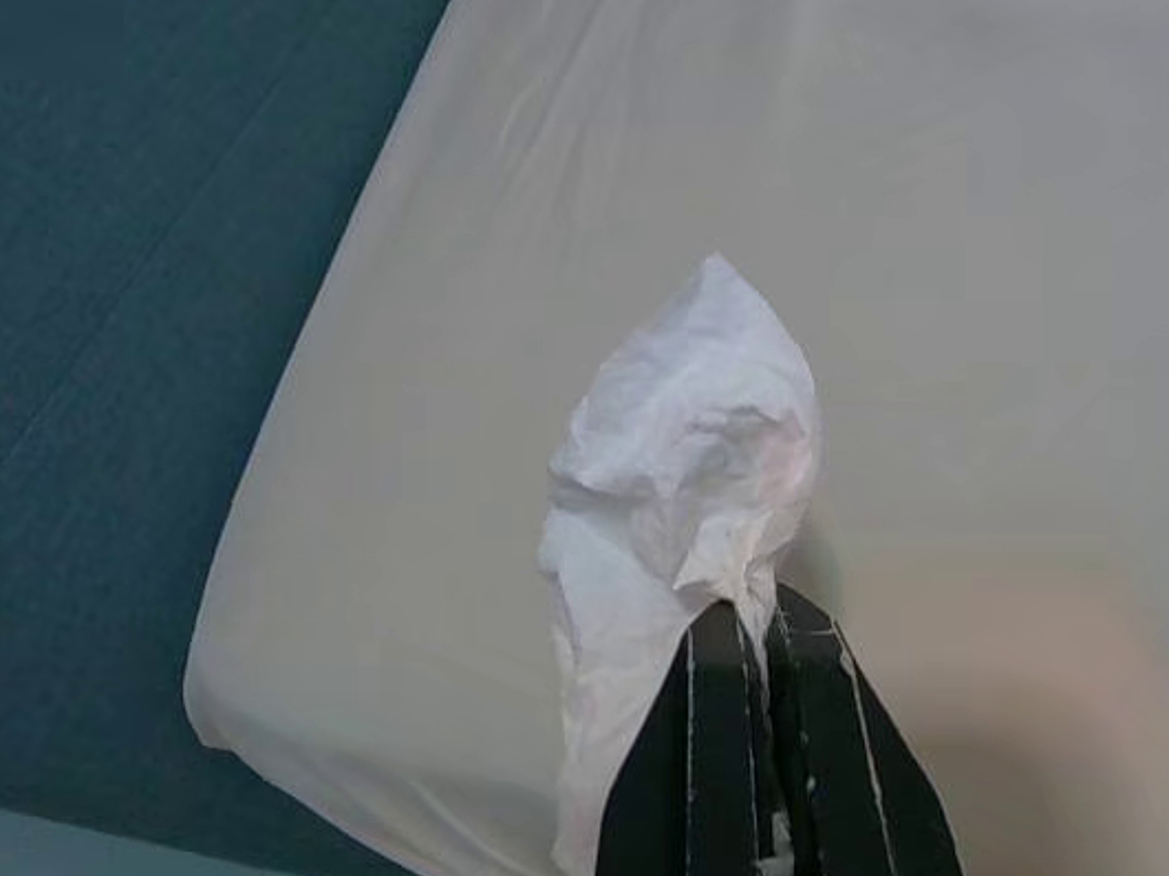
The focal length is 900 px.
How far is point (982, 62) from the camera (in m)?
0.248
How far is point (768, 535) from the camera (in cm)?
11.3
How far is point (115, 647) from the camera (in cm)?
29.1
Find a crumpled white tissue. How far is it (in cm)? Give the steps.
Location: (678, 468)
Opposite edges: (558, 863), (744, 281)
Size in the image = sqrt((744 - 558)^2 + (863 - 281)^2) = 611 px
Actual size: about 8.4 cm
Distance = focal length * actual size / size in the image = 900 * 8.4 / 611 = 12.4 cm
